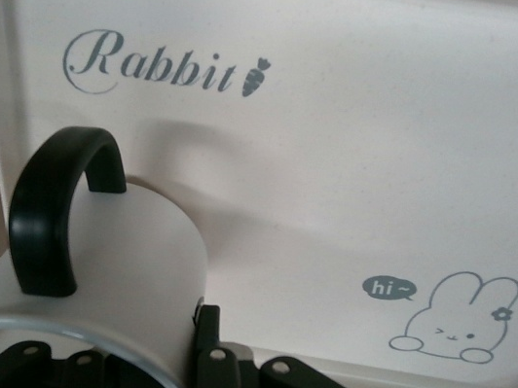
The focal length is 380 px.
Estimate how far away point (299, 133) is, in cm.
16.5
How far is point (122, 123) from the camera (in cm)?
17.1
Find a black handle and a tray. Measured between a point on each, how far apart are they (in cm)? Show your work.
Black handle: at (76, 150), depth ~ 11.2 cm
Tray: at (325, 110), depth ~ 15.9 cm
Offset across the image ~ 9.1 cm
Depth offset = 15.9 - 11.2 = 4.7 cm
Straight-line distance = sqrt(offset across the image**2 + depth offset**2) = sqrt(9.1**2 + 4.7**2) = 10.2 cm
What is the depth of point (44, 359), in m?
0.111
